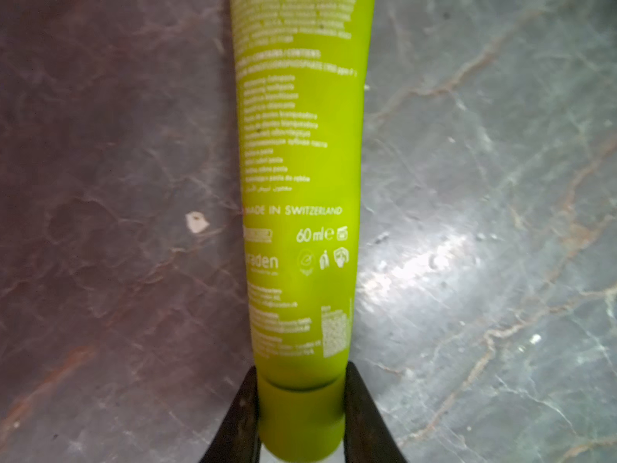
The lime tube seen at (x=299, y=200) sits 6.9 cm from the camera.
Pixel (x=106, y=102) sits 8.2 cm from the camera.
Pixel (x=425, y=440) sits 11.1 cm from the camera.
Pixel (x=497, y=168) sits 9.3 cm from the camera.
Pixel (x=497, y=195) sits 9.5 cm from the camera.
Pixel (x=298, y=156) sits 6.7 cm from the camera.
